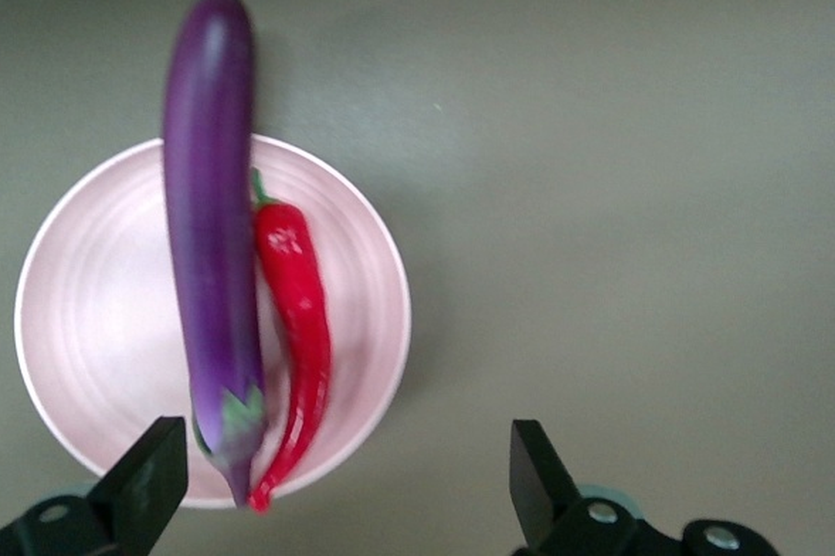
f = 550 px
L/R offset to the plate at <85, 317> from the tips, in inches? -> Left by 5.8 inches.
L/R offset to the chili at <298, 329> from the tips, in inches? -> Left by 1.4 inches.
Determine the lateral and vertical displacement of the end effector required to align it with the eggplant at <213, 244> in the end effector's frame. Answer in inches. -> Left by 2.8 inches; up by 1.7 inches.
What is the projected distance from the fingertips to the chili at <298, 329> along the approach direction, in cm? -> 12.7 centimeters.
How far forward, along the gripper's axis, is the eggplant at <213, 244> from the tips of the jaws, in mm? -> 99 millimeters.
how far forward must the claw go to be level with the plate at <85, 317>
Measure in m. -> 0.122 meters.
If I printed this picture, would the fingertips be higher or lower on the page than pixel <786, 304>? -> Lower.
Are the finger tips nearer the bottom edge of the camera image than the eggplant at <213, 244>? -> Yes.
